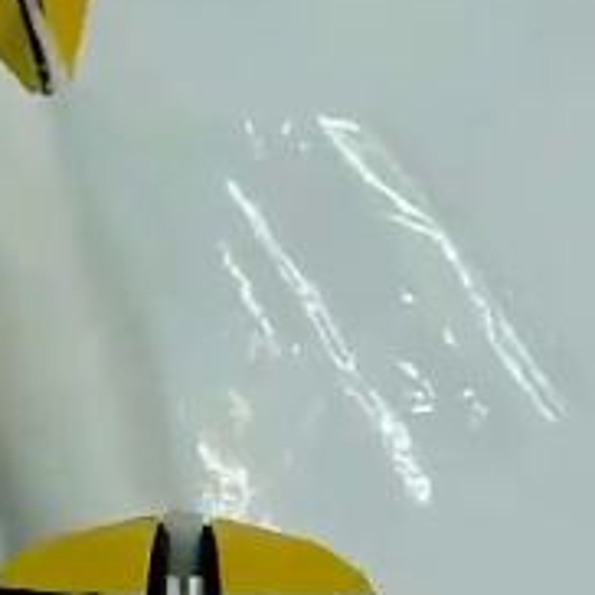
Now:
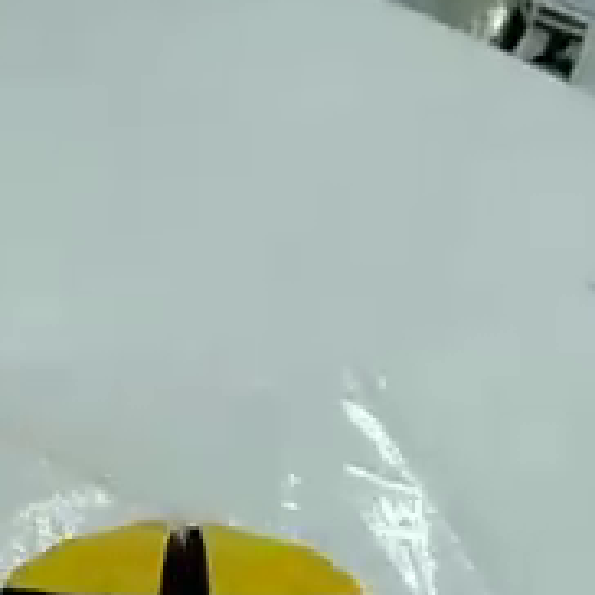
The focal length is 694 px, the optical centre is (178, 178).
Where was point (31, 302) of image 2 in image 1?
[151, 25]
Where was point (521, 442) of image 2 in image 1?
[588, 293]
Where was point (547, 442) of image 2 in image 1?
out of view
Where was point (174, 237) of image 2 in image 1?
[294, 13]
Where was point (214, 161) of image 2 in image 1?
out of view
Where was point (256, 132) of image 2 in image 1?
out of view
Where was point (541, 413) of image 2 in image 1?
out of view
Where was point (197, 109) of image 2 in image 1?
out of view
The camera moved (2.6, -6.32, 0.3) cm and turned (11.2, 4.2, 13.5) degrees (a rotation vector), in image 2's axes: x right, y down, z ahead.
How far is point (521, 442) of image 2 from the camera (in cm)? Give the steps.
In image 1: (588, 293)
Lens distortion: too large to triangulate
Estimated depth ≈ 29.7 cm
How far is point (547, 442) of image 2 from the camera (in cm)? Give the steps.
In image 1: out of view, so can't triangulate
Estimated depth ≈ 29.8 cm
